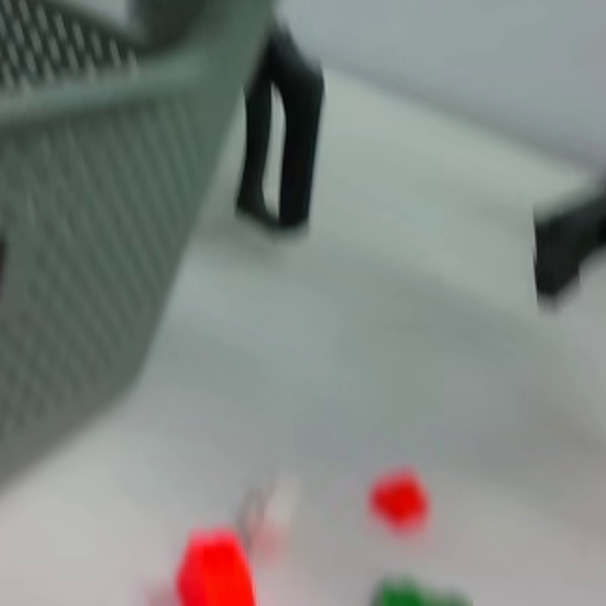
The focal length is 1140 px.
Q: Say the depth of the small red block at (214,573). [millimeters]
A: Roughly 349 millimeters
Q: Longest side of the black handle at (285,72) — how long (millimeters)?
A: Roughly 99 millimeters
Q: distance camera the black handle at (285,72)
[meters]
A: Roughly 0.559 meters
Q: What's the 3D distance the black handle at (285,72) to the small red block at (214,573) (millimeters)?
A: Roughly 273 millimeters
